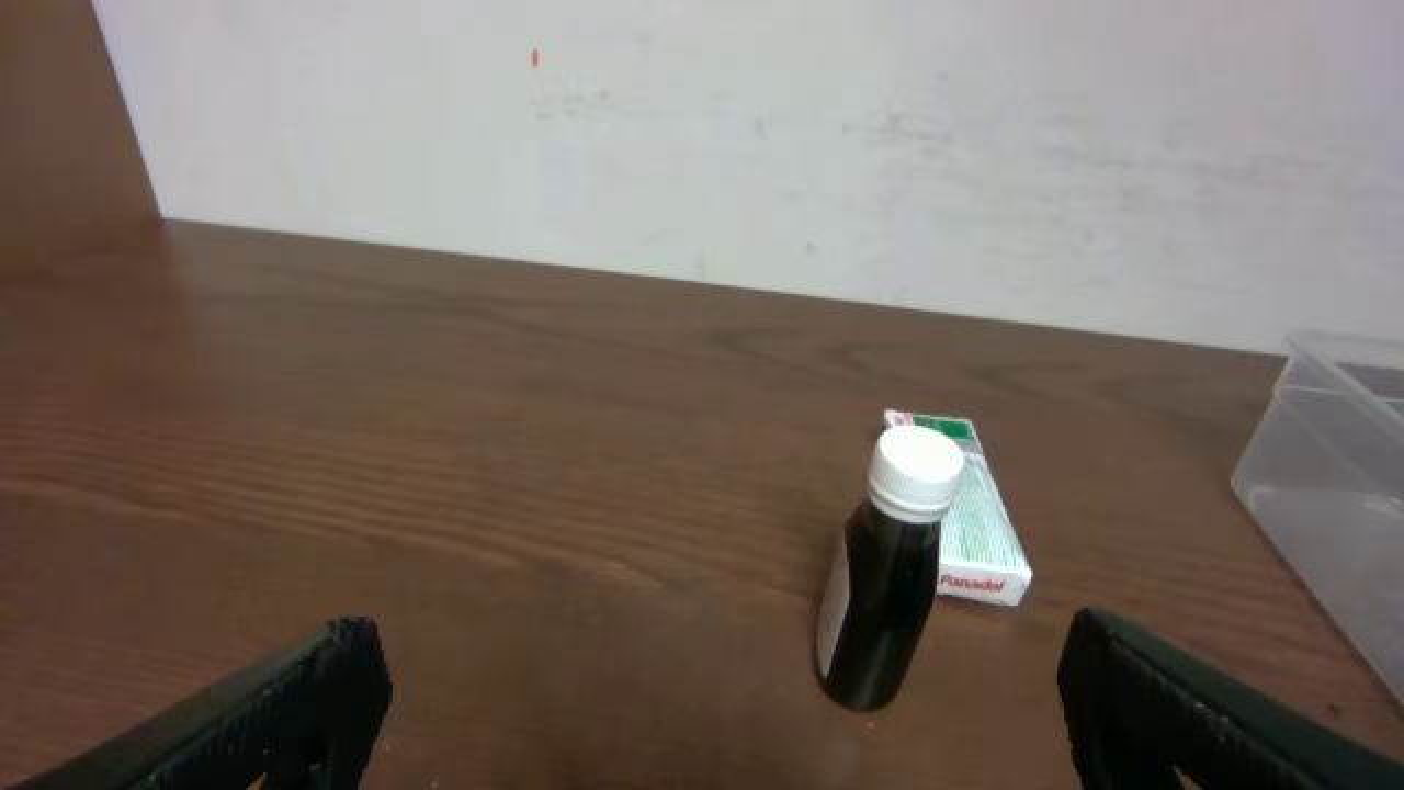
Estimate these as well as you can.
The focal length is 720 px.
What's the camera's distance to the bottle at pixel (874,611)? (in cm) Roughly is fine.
25
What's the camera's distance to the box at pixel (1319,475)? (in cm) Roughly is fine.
37
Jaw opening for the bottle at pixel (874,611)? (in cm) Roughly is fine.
4
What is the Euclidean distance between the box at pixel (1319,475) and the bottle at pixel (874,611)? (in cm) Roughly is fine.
28
